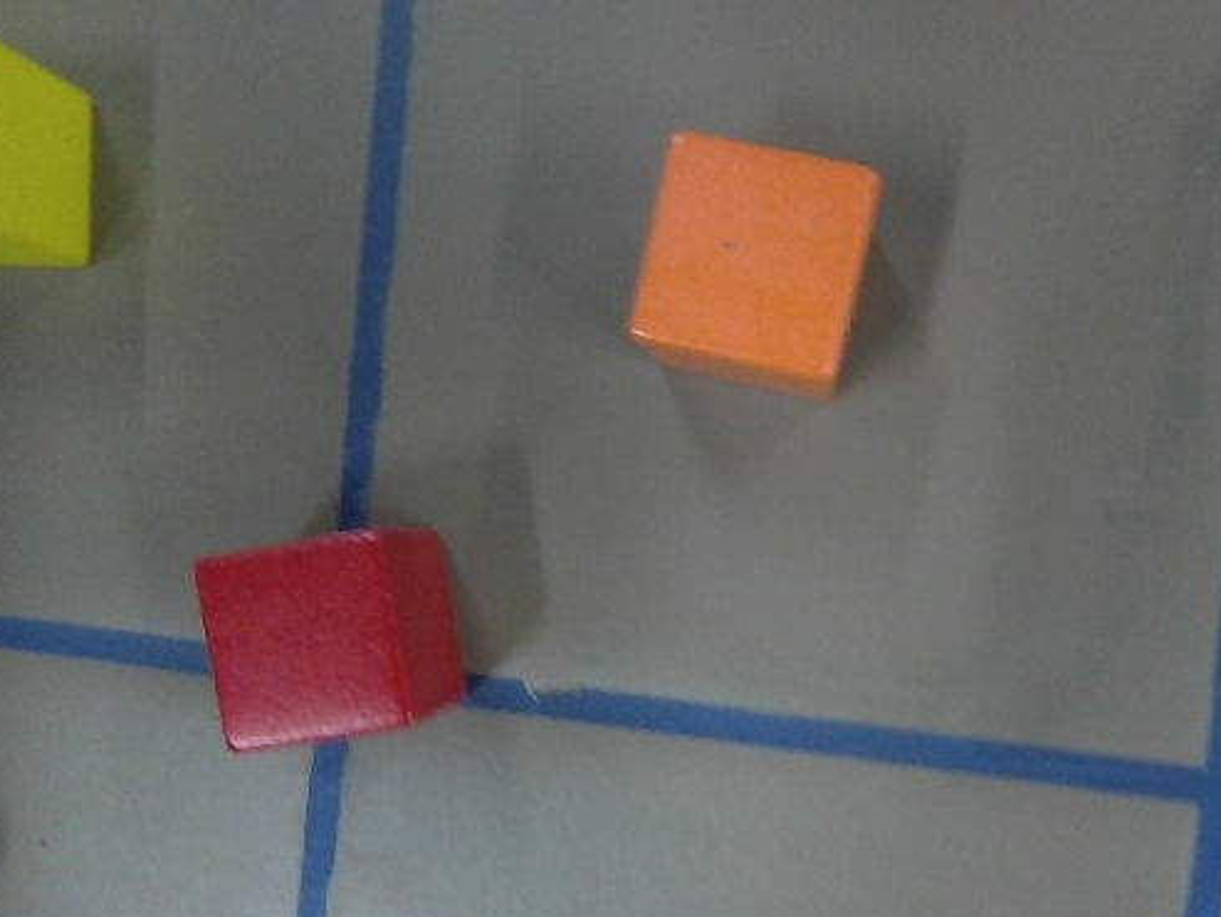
Seen from the camera, the red block lies at a depth of twenty-eight centimetres.
The width across the red block works out to six centimetres.
